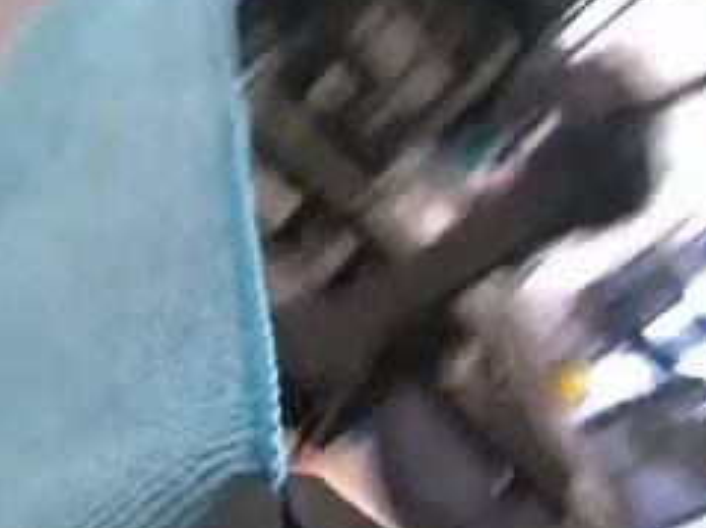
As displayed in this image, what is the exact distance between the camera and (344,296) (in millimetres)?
748

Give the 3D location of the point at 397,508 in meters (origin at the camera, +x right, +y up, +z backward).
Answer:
(0.094, -0.548, -2.141)

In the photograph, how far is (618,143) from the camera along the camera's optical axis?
702 millimetres

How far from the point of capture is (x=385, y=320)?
74.5 cm

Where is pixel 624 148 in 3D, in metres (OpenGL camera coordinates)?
(0.180, 0.076, -0.700)

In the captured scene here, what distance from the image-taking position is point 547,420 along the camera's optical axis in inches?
61.01

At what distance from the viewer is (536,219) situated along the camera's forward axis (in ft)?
2.389

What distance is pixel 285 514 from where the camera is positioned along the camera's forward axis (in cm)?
9.2

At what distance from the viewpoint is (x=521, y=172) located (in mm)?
733

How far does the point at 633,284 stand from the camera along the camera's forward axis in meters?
4.359

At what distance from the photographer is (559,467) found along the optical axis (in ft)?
4.857
